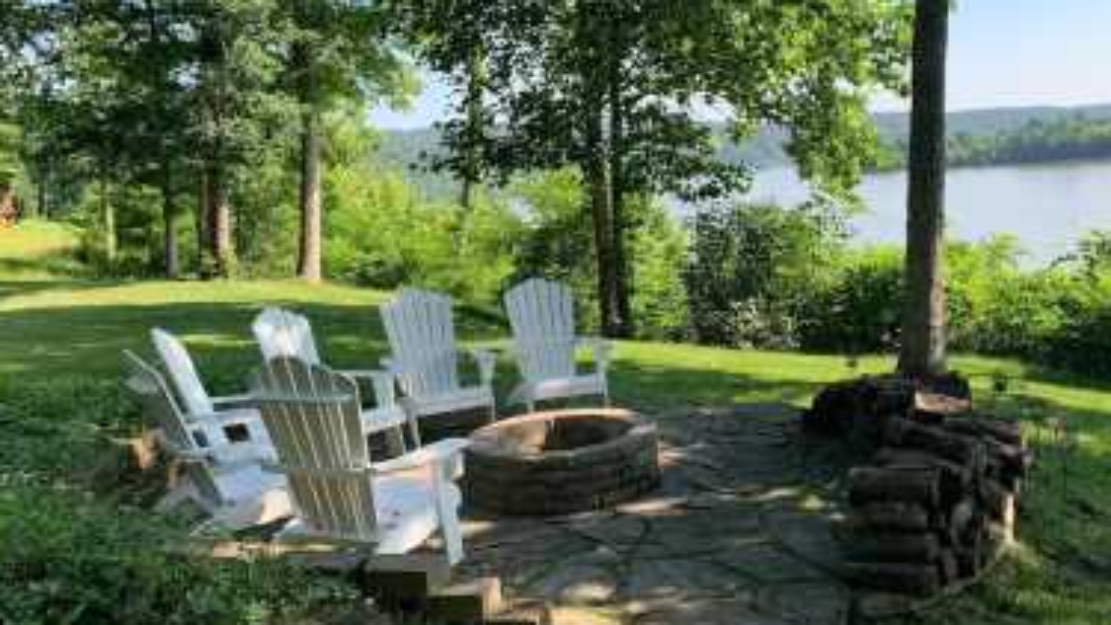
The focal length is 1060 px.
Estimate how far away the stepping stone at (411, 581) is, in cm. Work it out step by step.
Edges: (359, 583), (452, 574)
Physical size ≈ 28.1 cm
Size in pixels = sqrt((452 - 359)^2 + (583 - 574)^2) = 93 px
Distance = focal length * physical size / size in pixels = 1060 * 28.1 / 93 = 320.3 cm
